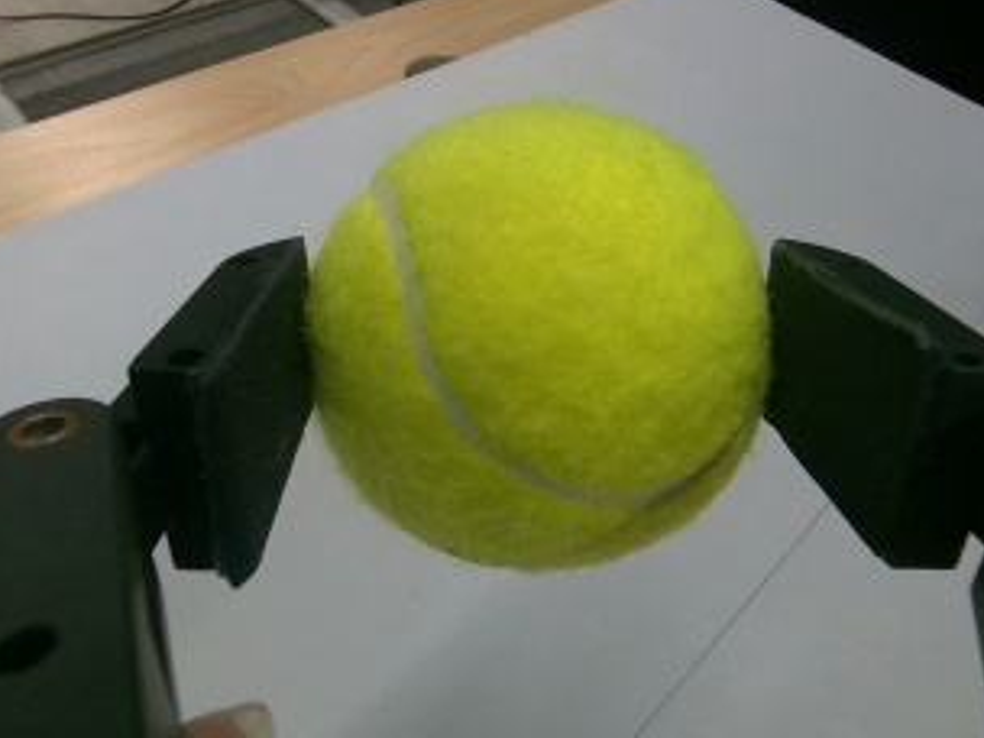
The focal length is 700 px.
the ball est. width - 0.067 metres
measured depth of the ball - 0.088 metres
